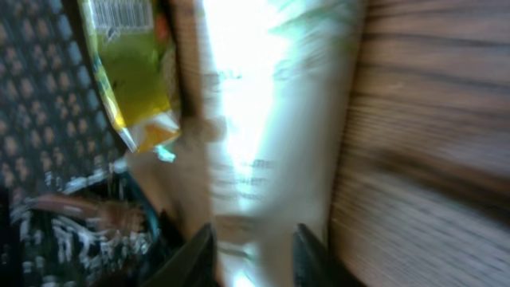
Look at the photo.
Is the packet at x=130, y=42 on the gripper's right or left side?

The packet at x=130, y=42? left.

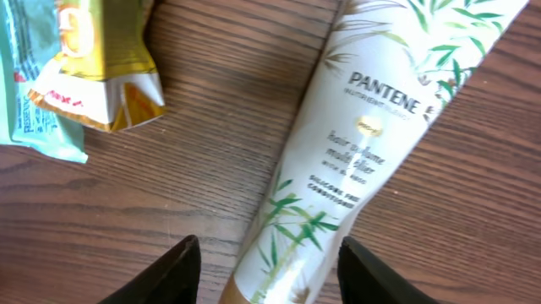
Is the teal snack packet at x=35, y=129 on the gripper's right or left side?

The teal snack packet at x=35, y=129? left.

